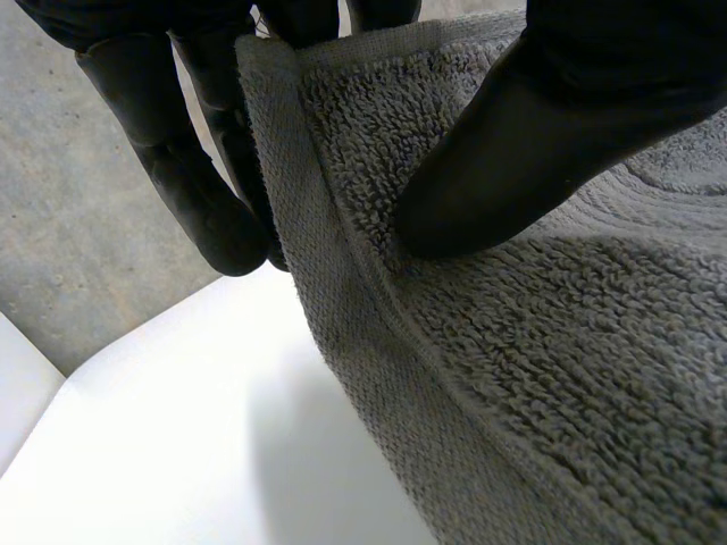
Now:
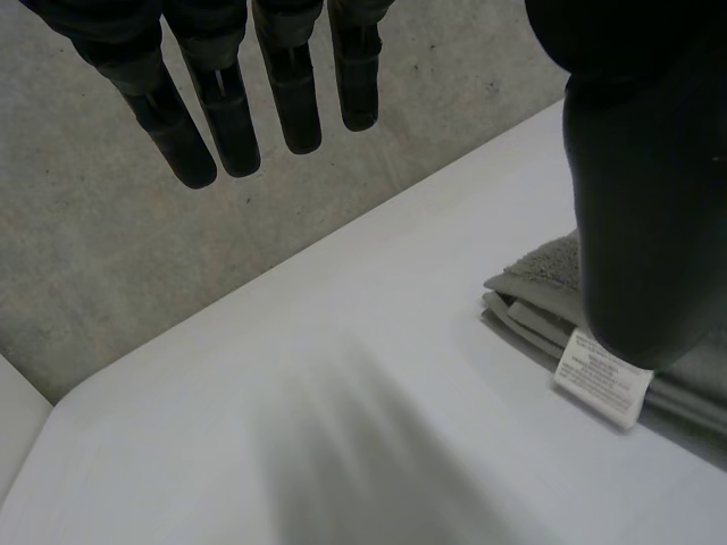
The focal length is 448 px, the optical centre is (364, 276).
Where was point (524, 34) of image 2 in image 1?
out of view
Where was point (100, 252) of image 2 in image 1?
[121, 183]
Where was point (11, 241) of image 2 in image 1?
[9, 164]
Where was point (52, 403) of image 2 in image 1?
[65, 375]
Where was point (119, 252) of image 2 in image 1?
[145, 184]
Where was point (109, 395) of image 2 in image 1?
[131, 363]
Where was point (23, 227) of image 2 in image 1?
[23, 147]
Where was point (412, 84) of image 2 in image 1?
out of view
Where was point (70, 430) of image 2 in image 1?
[81, 407]
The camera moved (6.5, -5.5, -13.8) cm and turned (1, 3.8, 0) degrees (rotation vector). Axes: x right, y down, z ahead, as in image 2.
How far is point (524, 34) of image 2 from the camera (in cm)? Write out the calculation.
Match in image 1: out of view, so can't triangulate
Estimated depth ≈ 70.2 cm
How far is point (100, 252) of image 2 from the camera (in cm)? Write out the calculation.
Match in image 1: (121, 183)
Lens distortion: small
Corrected for the turn = (121, 183) rotated by (-1, -3.8, 0) degrees = (82, 188)
Parallax in y = 188 - 252 = -64 px
Pixels from centre = 188 - 276 = -88 px
Depth = (focal length * move down - pixels from centre * move ahead) / parallax = (448 * (-5.5) - (-88) * (-13.8)) / (-64) = (-2464 - 1214.4) / (-64) = -3678.4 / (-64) = 57.5 cm
